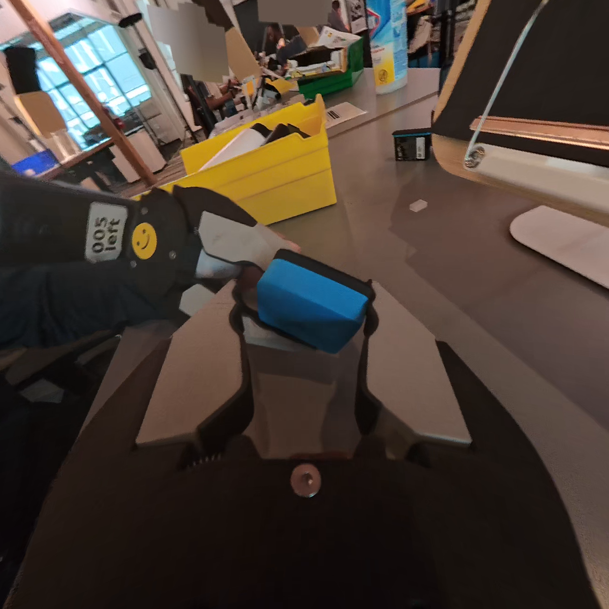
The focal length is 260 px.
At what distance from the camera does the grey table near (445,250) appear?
about 24.0 centimeters

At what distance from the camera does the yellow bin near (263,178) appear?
about 33.1 centimeters

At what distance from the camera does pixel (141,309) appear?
about 31.4 centimeters

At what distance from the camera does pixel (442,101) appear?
about 19.6 centimeters

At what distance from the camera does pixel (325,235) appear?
about 32.3 centimeters

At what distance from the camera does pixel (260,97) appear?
about 124.7 centimeters

